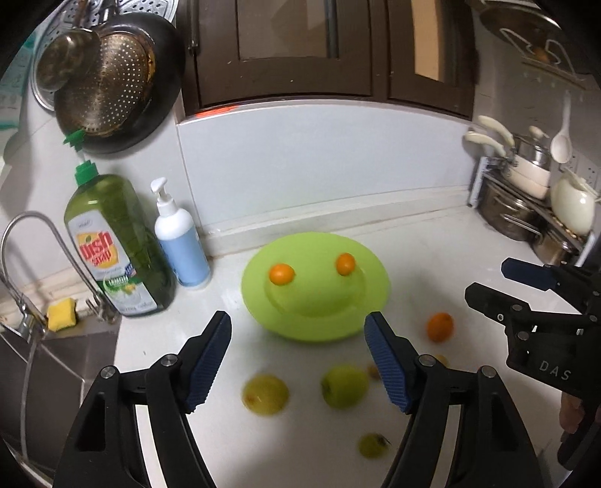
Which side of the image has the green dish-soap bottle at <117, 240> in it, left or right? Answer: left
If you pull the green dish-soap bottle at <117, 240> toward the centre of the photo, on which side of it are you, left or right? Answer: right
